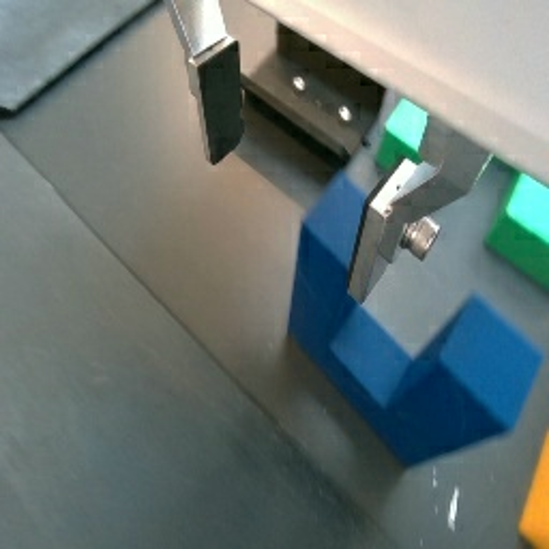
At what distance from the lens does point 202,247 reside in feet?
0.856

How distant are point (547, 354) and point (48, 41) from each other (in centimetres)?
46.7

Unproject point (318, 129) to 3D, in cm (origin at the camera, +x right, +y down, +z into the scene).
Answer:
(3.9, -8.4, 25.7)

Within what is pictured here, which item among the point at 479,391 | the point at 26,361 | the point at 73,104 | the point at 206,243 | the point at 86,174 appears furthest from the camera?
the point at 73,104

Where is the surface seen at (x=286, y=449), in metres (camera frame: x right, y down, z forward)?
(0.010, 0.076, 0.194)

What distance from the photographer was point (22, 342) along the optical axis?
0.158m

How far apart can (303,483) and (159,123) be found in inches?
10.22

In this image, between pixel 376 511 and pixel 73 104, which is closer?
pixel 376 511

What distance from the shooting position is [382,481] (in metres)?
0.202

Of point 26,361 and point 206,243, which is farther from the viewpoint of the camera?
point 206,243

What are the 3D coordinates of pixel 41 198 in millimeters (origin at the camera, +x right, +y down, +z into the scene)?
(-172, -43, 252)

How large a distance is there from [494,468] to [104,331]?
0.242 metres

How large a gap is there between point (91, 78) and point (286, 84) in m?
0.196

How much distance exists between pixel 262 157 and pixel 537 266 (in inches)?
8.78

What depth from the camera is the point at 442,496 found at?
0.199m

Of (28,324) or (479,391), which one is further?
(28,324)

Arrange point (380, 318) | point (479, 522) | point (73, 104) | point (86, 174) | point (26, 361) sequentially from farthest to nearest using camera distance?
1. point (73, 104)
2. point (86, 174)
3. point (380, 318)
4. point (479, 522)
5. point (26, 361)

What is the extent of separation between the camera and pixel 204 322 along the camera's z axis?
0.238 m

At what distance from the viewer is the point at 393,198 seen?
0.104 m

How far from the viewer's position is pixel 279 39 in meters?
0.330

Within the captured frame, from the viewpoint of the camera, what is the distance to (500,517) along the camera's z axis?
19.5cm

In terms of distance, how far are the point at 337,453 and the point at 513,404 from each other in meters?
0.109

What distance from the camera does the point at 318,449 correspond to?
20.8 centimetres
